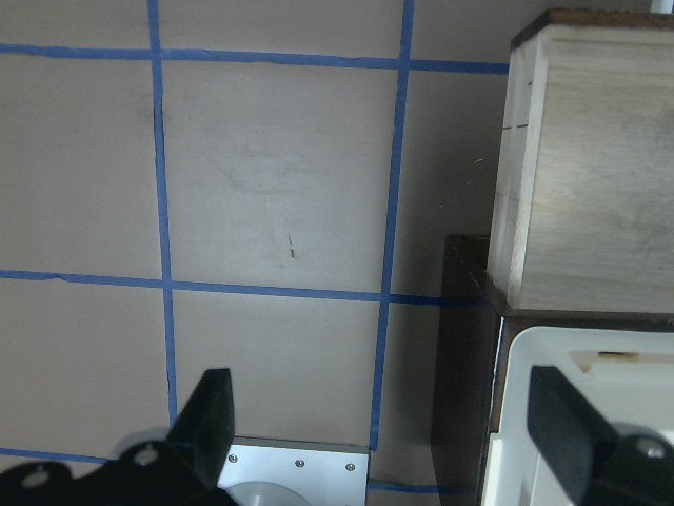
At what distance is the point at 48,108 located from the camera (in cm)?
49.2

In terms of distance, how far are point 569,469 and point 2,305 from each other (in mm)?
620

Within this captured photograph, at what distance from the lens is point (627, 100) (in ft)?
1.160

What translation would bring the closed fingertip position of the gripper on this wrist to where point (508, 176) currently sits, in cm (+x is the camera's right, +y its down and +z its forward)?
(10.4, -9.2, 19.2)

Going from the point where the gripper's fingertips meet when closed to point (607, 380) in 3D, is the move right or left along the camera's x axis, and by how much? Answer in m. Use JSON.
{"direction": "right", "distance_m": 0.121}

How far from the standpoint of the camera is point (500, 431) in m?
0.321

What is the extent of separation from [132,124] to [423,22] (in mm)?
301

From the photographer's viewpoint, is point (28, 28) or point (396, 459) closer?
point (28, 28)

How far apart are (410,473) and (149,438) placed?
31.4 cm

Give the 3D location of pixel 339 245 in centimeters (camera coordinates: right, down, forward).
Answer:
(-0.6, -0.7, 51.6)

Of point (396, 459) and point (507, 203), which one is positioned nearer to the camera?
point (507, 203)

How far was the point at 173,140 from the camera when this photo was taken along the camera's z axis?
0.495 m

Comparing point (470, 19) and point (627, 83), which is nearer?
point (627, 83)

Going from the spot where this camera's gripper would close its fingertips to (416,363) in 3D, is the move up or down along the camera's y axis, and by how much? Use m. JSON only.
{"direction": "down", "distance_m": 0.086}

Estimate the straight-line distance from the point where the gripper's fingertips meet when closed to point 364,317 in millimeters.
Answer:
379

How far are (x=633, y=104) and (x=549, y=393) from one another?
30.9 cm

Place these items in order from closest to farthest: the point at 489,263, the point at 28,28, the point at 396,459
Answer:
the point at 489,263
the point at 28,28
the point at 396,459

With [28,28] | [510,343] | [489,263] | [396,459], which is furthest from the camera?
[396,459]

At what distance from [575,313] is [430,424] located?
1.012ft

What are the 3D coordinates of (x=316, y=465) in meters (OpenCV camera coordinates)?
(-0.034, 0.250, 0.577)

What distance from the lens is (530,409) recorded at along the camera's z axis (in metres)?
0.143

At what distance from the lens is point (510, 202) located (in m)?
0.343

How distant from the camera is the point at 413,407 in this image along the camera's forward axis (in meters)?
0.564

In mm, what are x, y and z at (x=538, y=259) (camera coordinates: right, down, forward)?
(149, 6, 379)

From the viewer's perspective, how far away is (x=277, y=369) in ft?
1.834

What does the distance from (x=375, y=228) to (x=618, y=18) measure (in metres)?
0.282

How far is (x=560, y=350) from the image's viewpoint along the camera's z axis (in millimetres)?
277
